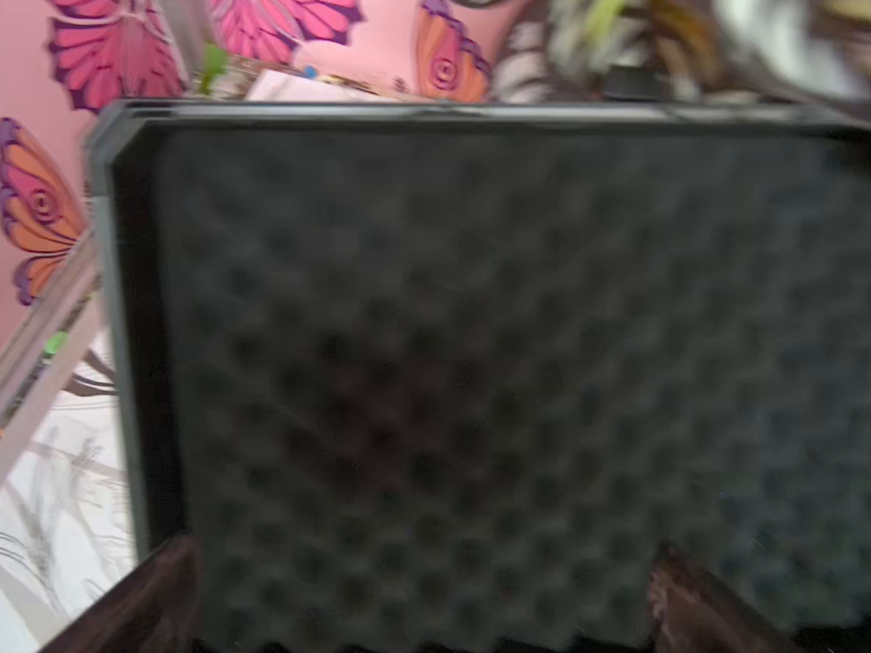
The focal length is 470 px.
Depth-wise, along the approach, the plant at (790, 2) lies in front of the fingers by 9.1 centimeters.
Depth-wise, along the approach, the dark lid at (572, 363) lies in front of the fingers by 8.7 centimeters.
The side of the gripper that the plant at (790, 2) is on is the right.
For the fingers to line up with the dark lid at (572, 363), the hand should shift 5.6 centimeters right.
